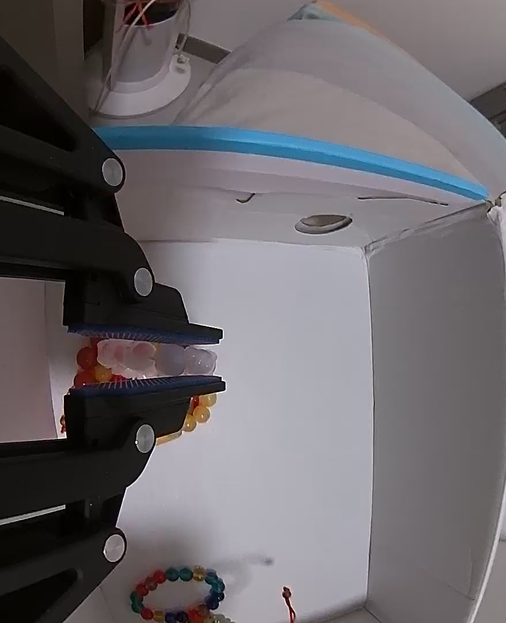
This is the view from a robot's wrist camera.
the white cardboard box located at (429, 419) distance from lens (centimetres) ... 19.0
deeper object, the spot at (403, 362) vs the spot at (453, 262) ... spot at (403, 362)
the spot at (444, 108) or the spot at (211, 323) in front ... spot at (211, 323)
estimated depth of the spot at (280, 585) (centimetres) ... 21.5
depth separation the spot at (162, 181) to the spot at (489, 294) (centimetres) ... 2.1
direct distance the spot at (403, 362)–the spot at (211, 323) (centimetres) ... 12.6
